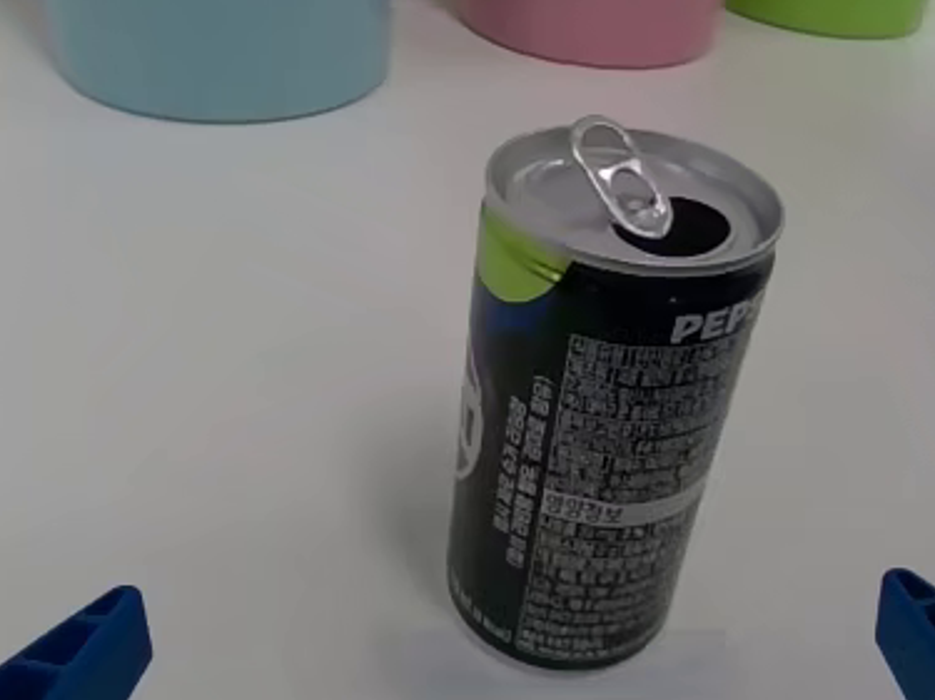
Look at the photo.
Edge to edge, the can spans 4.9 cm.
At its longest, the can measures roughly 11.3 cm.
